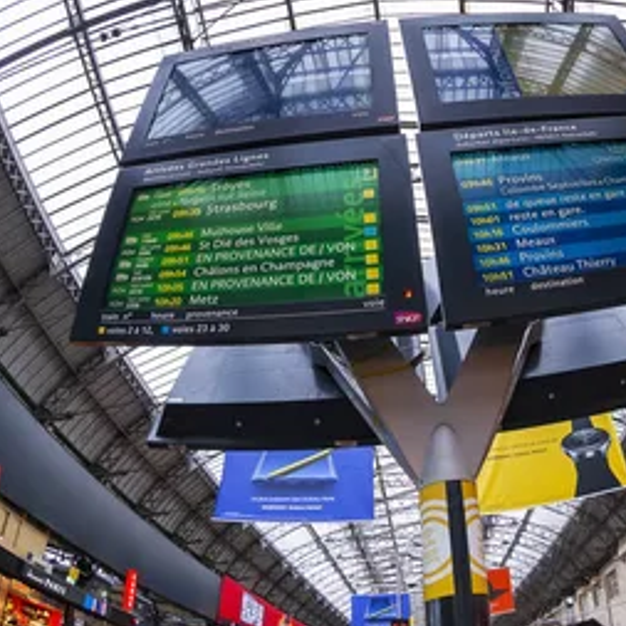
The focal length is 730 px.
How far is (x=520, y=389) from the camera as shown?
4604 millimetres

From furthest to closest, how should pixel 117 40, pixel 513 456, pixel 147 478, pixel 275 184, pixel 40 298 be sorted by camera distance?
pixel 147 478
pixel 40 298
pixel 117 40
pixel 513 456
pixel 275 184

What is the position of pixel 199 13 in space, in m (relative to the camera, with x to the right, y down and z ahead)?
(-2.82, -7.46, 17.47)

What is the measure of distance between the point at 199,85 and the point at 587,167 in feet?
9.50

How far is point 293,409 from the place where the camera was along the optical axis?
466cm

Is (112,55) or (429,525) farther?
(112,55)

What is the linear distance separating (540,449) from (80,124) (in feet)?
45.8

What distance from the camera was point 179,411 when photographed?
4.73 m

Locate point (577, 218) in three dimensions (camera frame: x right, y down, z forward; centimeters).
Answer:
(151, -54, 404)

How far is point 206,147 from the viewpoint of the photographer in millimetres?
4792

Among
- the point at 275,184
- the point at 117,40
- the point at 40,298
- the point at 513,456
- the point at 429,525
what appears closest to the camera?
the point at 429,525

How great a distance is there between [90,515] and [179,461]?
7.59 meters

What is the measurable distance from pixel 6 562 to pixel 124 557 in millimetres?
8661

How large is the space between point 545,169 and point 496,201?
0.46 metres

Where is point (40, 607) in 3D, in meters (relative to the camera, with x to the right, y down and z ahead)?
(-7.37, 7.88, 21.43)

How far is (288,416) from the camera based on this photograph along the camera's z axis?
4.70 m

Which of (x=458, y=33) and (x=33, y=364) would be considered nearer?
(x=458, y=33)

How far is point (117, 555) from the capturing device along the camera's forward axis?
1054 inches

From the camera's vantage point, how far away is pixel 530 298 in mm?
3652

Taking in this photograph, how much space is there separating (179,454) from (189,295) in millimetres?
28198

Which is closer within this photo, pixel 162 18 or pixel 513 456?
pixel 513 456

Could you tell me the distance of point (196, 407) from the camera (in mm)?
4673

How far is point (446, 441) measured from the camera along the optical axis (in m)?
4.02
